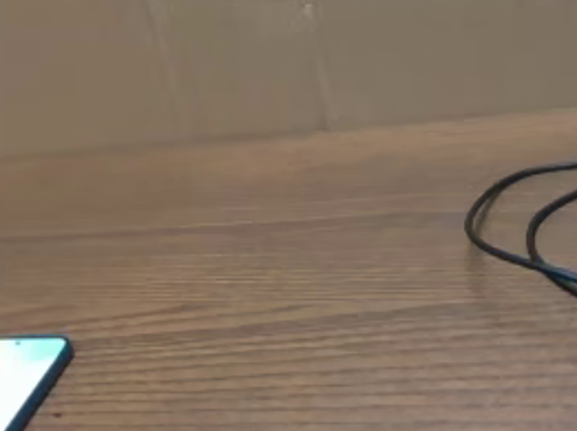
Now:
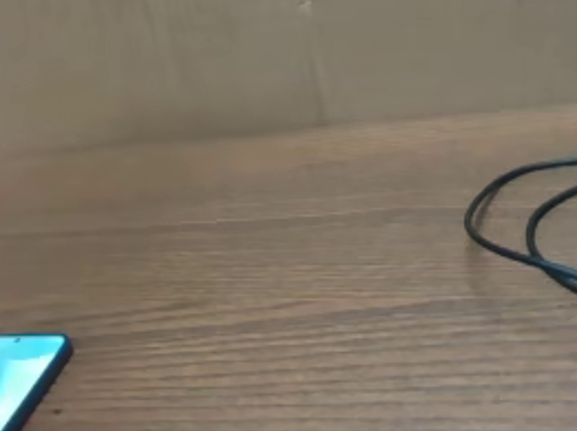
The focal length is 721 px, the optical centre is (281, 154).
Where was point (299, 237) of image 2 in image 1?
[300, 240]
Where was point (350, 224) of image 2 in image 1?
[351, 227]
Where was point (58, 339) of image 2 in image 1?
[59, 342]
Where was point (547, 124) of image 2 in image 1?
[547, 128]
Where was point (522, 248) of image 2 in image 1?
[523, 252]
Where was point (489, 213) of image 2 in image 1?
[490, 217]
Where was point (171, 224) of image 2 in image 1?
[172, 227]
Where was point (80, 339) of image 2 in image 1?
[81, 342]
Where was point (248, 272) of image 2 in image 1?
[249, 276]
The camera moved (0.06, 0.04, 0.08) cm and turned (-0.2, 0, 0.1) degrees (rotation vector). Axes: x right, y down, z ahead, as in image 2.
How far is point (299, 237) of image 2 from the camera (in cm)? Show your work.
Match in image 1: (300, 240)
Lens distortion: small
Without the rotation = (300, 240) rotated by (0.2, 0, -0.1) degrees = (300, 237)
Shift in x = 300 - 299 = 1 px, too small to triangulate
Depth: about 48.9 cm
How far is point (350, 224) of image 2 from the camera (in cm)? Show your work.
Match in image 1: (351, 227)
Lens distortion: small
Without the rotation = (351, 227) rotated by (0.2, 0, -0.1) degrees = (351, 224)
Shift in x = 351 - 350 = 1 px, too small to triangulate
Depth: about 49.0 cm
